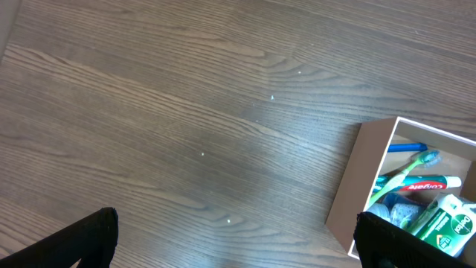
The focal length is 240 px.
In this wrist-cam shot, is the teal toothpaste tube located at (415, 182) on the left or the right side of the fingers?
Right.
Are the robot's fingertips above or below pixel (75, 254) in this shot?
Above.
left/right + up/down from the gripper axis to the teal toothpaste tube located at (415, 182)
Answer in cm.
27.8 cm right, 16.1 cm down.
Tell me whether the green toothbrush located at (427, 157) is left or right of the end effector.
Right.
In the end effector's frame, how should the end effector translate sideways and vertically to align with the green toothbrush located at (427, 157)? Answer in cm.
29.7 cm right, 12.5 cm down.
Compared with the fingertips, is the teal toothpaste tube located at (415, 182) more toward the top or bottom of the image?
Top.
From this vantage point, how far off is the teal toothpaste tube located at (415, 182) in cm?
~37.6 cm.
